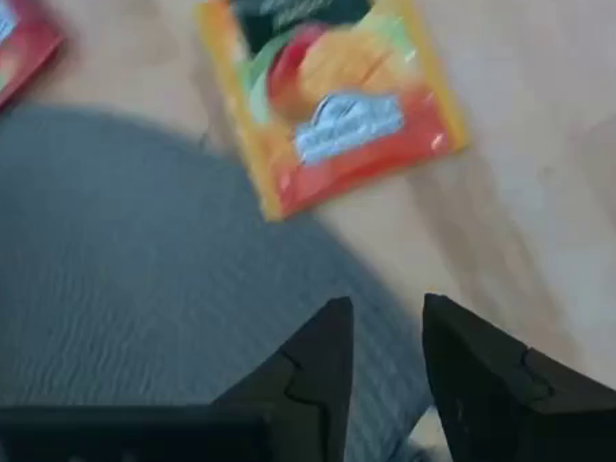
Work out how far pixel (163, 60) is from the camera's viewpoint.
A. 6.0 in
B. 10.6 in
C. 3.4 in
D. 18.7 in
A.
What's the spatial distance between pixel (562, 110) and pixel (407, 205)?
A. 2.0 in
B. 1.0 in
A.
Say the depth of pixel (562, 110).
A. 10.2 in
B. 4.7 in
B.
Compute the depth of pixel (36, 252) in camera coordinates.
A. 9.7 in
B. 6.5 in
B.
